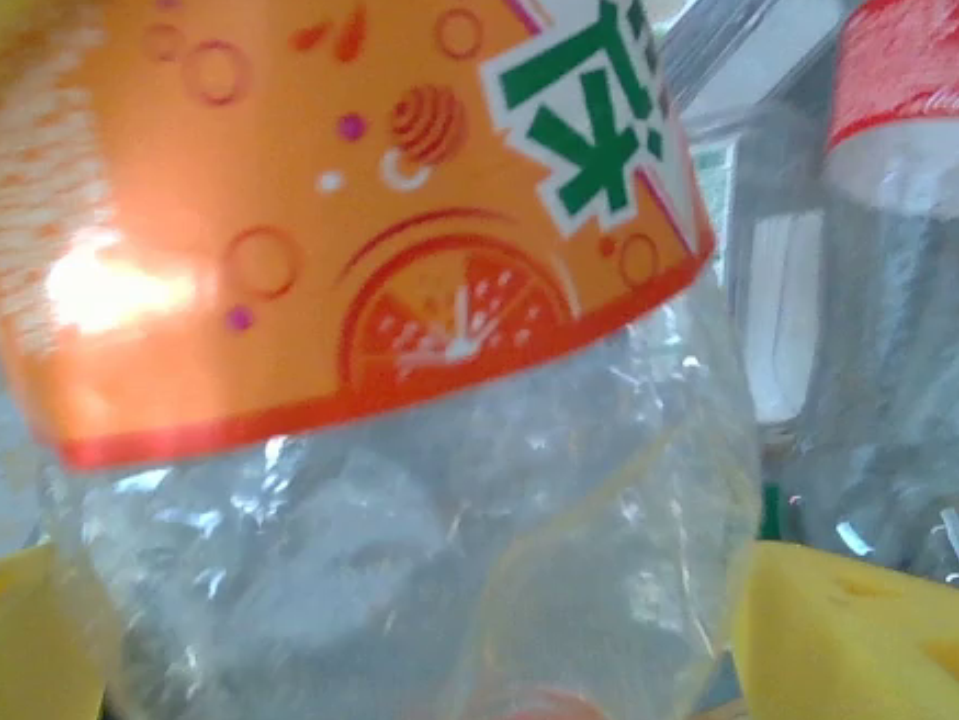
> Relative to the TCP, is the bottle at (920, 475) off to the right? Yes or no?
Yes
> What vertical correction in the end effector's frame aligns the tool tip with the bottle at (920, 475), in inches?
3.6 inches down
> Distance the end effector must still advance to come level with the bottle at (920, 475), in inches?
5.0 inches
